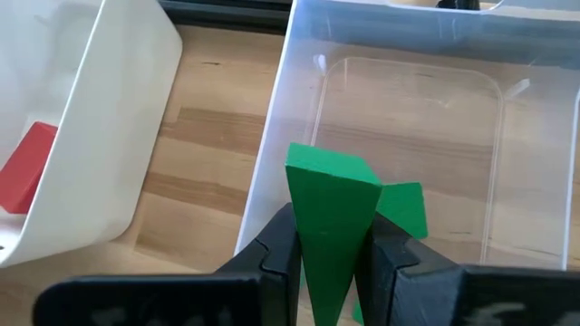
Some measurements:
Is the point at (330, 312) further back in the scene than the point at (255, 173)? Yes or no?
No

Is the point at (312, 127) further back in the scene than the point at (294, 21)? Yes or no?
Yes

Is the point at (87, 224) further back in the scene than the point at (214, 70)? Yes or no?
No

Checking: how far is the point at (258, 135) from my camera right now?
The camera is 0.220 metres from the point at (258, 135).

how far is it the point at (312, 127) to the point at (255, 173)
They're about 0.096 metres apart.

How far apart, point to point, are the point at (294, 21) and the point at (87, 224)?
Close to 0.170 metres.

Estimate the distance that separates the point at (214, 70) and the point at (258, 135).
Estimated: 0.068 metres.

